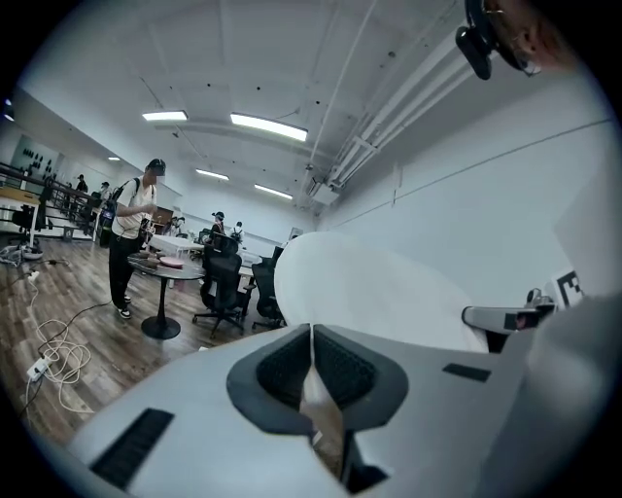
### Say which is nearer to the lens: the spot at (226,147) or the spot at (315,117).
The spot at (315,117)

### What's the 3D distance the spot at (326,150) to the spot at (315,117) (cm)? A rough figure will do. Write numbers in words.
Eighty-seven centimetres

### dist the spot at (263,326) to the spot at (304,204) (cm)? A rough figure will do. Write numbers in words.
Four hundred sixty-one centimetres

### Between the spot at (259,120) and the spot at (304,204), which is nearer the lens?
The spot at (259,120)

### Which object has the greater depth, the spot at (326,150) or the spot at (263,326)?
The spot at (326,150)

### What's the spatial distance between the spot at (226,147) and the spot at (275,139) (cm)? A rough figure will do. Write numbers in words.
One hundred seventy-six centimetres

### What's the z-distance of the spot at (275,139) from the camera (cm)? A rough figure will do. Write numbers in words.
Two hundred eighty-seven centimetres

